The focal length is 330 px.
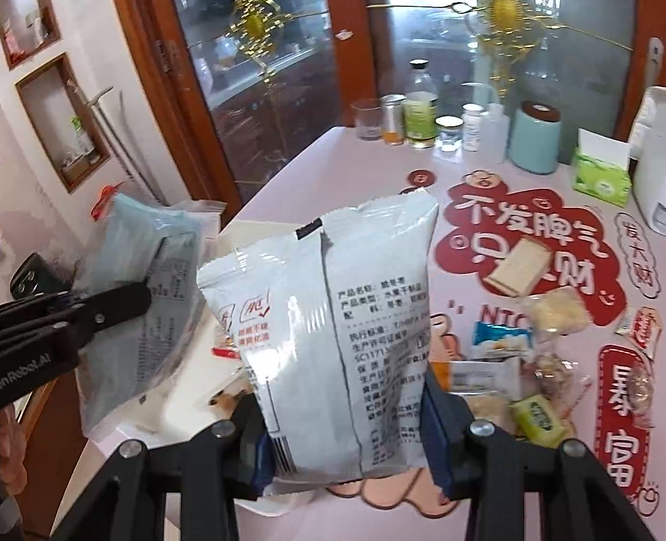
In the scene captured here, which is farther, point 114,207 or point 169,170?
point 169,170

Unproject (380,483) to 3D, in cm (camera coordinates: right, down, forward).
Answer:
(4.4, 20.9, 26.5)

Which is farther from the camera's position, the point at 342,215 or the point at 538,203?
the point at 538,203

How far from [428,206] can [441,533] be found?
303mm

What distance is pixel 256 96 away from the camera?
88.6cm

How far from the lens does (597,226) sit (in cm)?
43.4

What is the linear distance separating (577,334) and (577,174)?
1.181ft

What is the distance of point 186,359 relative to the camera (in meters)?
0.397

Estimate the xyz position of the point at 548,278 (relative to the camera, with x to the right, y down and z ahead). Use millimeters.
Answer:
(306, 9, 387)

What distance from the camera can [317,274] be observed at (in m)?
0.088

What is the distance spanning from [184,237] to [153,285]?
3.4 centimetres

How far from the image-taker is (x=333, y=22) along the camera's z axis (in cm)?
58.1

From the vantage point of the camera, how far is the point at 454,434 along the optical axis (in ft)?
0.238

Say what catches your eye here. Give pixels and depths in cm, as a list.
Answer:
- white tray (175, 416): 34.3 cm
- white bag (334, 341): 8.4 cm

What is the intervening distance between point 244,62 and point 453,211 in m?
0.766

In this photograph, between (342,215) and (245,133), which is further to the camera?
(245,133)

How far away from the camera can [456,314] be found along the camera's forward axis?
380 millimetres

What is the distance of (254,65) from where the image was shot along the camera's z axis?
798mm
